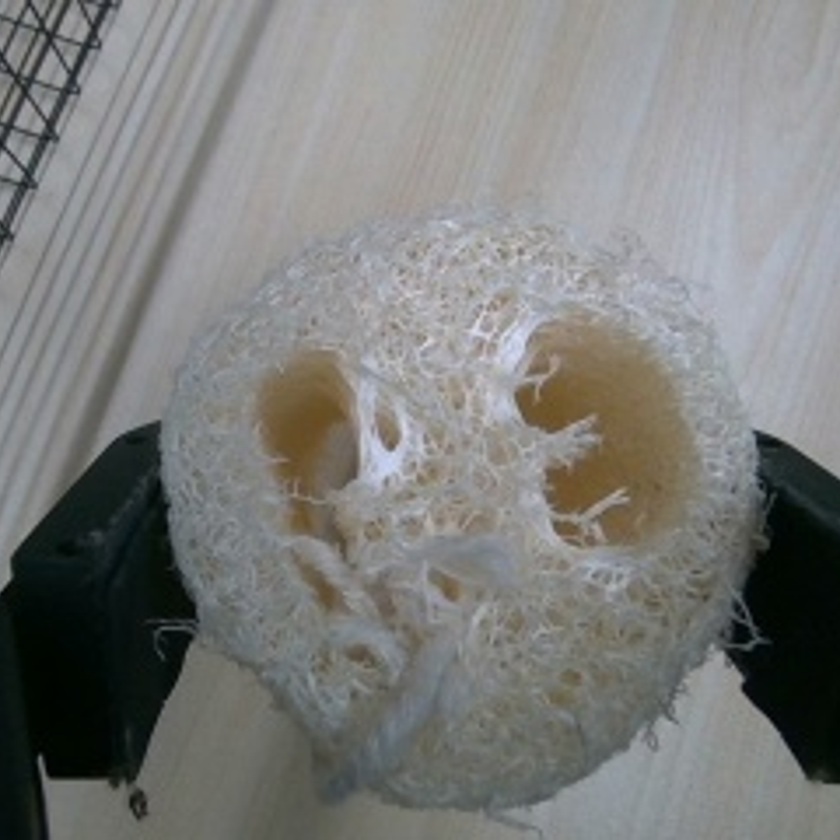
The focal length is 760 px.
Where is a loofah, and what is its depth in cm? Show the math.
Position in the image: (456, 509)
Opposite edges: (359, 231), (573, 782)
Apparent span = sqrt((573 - 359)^2 + (782 - 231)^2) = 591 px
Actual span ≈ 5.1 cm
Distance from the camera = focal length * actual span / apparent span = 760 * 5.1 / 591 = 6.6 cm
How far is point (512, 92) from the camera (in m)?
0.20
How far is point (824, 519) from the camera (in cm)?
7.2
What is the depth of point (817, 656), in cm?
7.2
